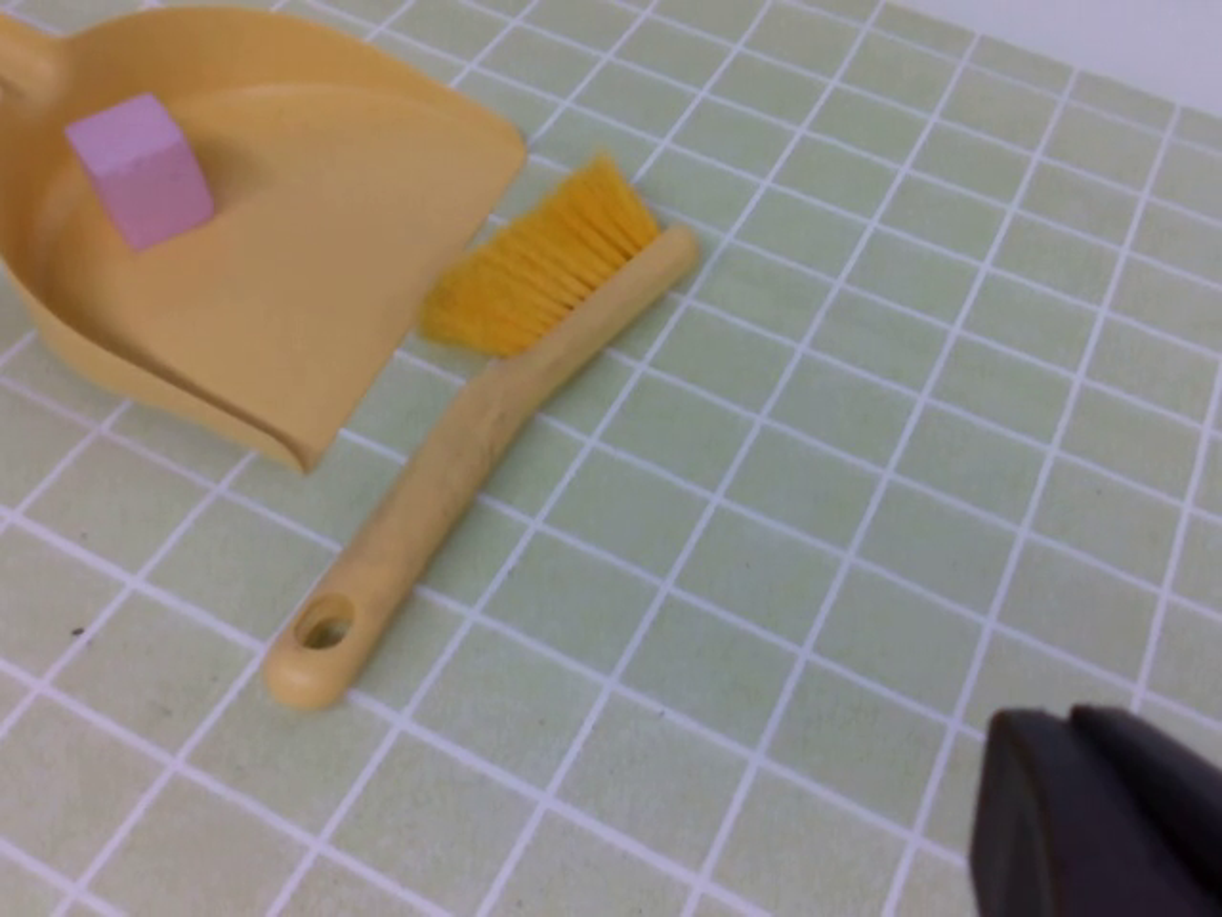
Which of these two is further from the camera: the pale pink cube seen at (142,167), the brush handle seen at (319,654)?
the pale pink cube

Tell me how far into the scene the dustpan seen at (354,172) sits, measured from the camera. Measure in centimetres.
45.7 centimetres

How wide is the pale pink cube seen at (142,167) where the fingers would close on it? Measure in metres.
0.035 metres

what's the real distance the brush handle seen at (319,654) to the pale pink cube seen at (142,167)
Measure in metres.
0.194 metres

